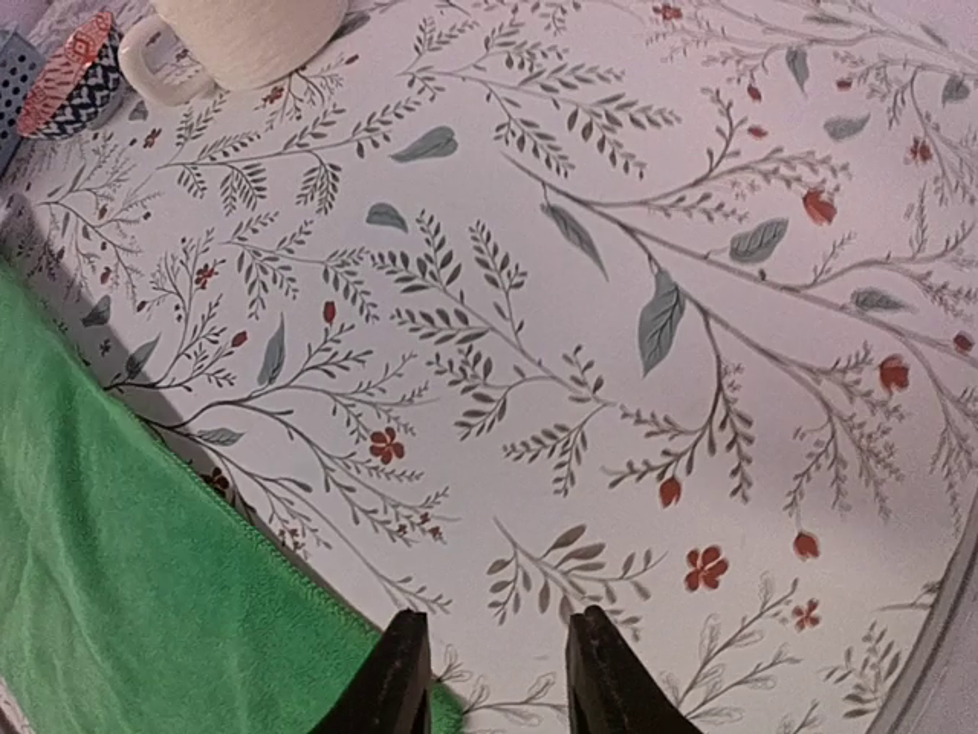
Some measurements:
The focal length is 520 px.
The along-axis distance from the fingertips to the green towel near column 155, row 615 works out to 0.070 m.
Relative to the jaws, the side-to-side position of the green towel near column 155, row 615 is 0.172 m to the left.
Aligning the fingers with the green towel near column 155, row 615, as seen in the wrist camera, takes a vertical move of 0.116 m down.
